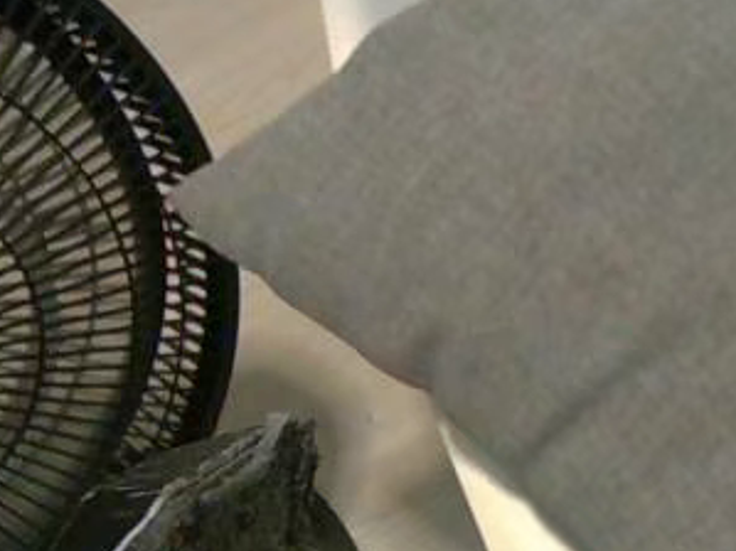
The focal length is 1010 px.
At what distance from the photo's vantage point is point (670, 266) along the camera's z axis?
24.5cm

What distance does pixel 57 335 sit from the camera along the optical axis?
0.422 metres

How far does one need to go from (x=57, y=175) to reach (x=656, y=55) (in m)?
0.244

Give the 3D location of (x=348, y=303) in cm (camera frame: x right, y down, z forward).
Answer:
(-0.5, 0.9, 29.6)

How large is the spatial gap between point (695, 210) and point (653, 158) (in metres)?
0.017

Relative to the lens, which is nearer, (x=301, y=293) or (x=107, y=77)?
(x=301, y=293)

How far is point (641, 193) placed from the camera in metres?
0.249

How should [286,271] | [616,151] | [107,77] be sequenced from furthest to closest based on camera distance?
[107,77], [286,271], [616,151]

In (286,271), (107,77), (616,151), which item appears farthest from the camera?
(107,77)

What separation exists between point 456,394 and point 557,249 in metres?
0.055

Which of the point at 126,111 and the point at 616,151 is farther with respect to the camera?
the point at 126,111

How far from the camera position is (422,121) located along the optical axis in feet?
0.915

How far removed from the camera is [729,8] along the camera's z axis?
0.839 feet

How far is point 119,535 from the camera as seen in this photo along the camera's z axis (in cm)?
7.7

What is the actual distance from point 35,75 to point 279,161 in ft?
0.442

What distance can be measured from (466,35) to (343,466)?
22.32 inches

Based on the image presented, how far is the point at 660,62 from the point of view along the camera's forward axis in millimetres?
255

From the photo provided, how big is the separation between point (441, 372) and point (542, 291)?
0.042 m

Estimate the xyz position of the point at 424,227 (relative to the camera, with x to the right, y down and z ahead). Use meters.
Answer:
(0.016, -0.013, 0.274)

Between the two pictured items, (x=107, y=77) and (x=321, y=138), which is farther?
(x=107, y=77)

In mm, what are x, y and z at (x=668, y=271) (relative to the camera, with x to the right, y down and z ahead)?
(76, -1, 245)

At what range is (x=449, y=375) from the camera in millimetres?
281

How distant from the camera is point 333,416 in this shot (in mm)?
825
